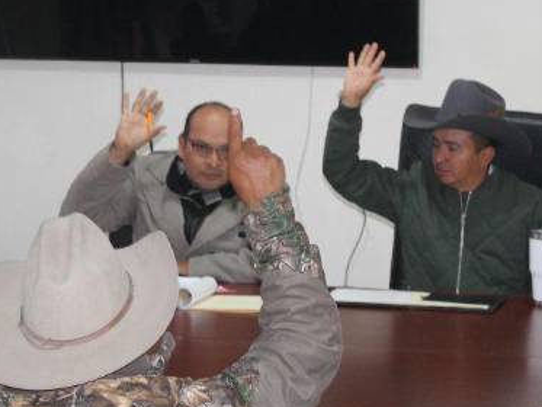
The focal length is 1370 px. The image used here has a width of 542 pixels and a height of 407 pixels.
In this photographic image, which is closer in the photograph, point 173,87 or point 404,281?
point 404,281

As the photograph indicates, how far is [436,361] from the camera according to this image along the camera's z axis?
2892mm

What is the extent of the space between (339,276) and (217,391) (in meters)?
3.67

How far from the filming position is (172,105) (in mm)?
5611

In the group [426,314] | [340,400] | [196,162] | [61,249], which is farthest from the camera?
[196,162]

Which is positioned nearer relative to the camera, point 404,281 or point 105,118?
point 404,281

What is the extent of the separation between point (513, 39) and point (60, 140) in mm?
1931

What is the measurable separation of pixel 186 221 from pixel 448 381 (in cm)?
157

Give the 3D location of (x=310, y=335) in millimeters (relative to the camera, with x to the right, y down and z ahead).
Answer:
(54, 182, 1898)

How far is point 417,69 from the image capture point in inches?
208

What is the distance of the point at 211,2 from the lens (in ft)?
17.7

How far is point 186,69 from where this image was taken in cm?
557

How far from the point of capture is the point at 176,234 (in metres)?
4.12

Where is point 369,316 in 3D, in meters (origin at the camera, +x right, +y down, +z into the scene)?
(0.25, 0.28, 3.40)

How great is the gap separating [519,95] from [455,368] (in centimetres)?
256

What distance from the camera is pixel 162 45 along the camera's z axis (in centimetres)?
549

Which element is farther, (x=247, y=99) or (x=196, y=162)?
(x=247, y=99)

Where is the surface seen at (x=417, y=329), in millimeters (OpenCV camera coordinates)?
(347, 297, 3239)

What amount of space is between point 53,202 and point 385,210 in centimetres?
215

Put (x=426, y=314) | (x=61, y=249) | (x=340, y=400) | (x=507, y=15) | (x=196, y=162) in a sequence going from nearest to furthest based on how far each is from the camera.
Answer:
(x=61, y=249) → (x=340, y=400) → (x=426, y=314) → (x=196, y=162) → (x=507, y=15)

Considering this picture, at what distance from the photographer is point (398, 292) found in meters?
3.69

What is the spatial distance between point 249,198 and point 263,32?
138 inches

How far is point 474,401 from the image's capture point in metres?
2.55
